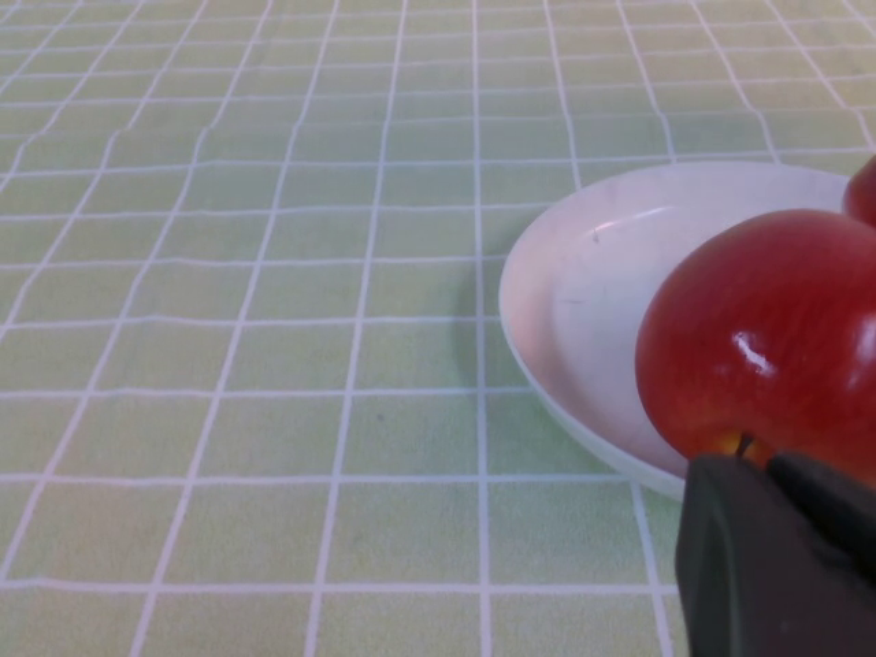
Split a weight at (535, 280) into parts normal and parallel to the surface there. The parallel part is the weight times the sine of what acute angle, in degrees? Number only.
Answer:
42
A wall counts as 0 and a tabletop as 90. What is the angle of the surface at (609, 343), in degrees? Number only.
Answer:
89
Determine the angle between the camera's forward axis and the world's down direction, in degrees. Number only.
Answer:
49
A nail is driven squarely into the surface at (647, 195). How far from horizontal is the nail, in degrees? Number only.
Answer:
39
